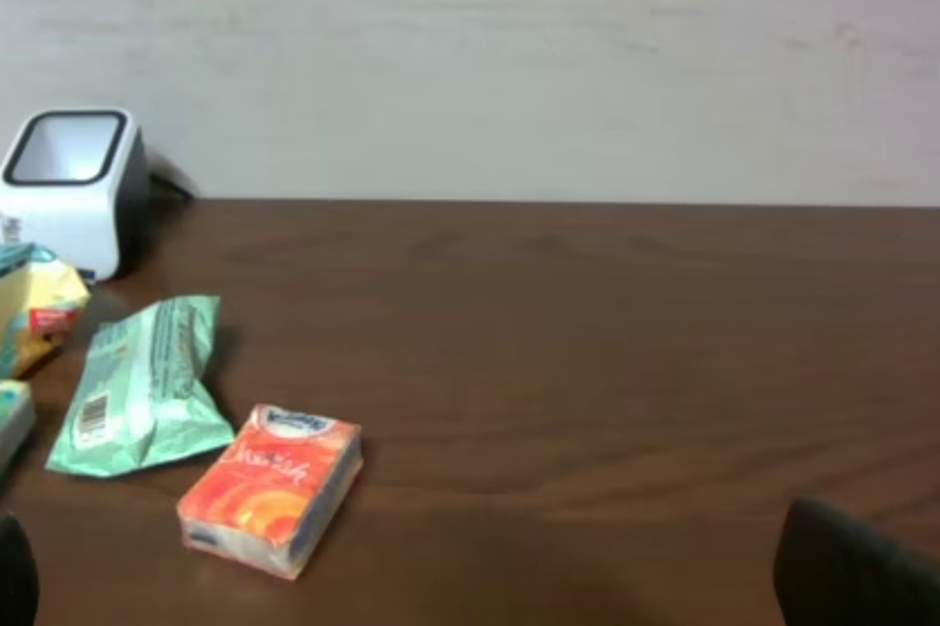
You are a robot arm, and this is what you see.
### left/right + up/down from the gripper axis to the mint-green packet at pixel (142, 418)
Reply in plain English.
You'd move 5 inches left and 4 inches down.

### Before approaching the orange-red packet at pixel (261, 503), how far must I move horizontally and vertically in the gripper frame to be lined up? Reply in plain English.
Move 2 inches left and 5 inches down.

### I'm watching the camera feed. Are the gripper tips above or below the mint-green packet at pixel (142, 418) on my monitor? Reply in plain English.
In the picture, the gripper tips are below the mint-green packet at pixel (142, 418).

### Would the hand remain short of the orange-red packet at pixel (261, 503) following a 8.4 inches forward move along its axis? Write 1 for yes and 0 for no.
0

